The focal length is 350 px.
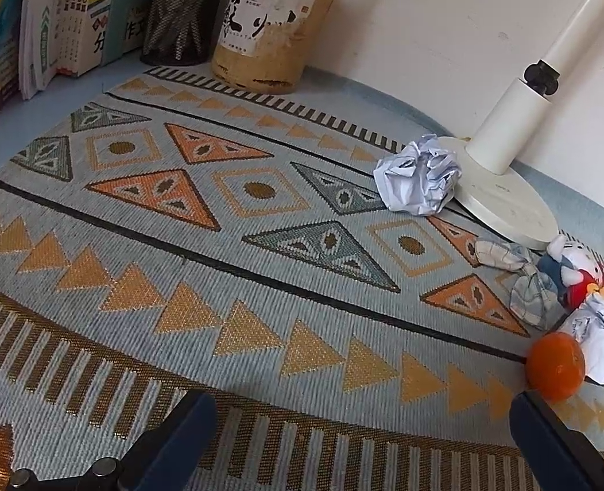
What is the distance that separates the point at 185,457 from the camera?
0.265ft

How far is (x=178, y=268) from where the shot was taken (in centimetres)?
15.6

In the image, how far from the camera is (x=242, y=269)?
0.167 meters

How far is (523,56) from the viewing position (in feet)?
0.992

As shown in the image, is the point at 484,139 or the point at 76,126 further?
the point at 484,139

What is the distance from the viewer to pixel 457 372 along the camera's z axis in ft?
0.513

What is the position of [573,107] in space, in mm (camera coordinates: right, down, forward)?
(322, -187, 317)

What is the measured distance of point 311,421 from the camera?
12.2 centimetres

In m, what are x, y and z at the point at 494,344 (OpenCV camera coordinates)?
(0.111, 0.056, 0.177)

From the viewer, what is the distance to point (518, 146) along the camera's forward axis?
304 mm

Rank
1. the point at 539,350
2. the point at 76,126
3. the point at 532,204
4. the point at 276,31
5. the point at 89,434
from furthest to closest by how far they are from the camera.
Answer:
the point at 532,204, the point at 276,31, the point at 76,126, the point at 539,350, the point at 89,434

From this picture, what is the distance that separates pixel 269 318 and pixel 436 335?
0.289 feet

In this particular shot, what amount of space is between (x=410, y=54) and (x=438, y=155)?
20.9 centimetres

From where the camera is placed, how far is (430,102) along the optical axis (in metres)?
0.375

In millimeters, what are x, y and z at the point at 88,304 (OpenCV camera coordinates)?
(-92, 21, 130)

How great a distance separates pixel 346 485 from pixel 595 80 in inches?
18.95

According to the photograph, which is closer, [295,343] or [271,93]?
[295,343]

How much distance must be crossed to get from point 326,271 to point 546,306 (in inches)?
6.31

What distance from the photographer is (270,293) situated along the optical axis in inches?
6.35

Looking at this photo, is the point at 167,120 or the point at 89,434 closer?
the point at 89,434

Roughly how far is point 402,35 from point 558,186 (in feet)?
0.946

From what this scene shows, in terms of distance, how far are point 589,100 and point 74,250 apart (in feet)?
1.691

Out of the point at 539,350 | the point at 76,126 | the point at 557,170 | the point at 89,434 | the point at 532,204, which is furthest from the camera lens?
the point at 557,170
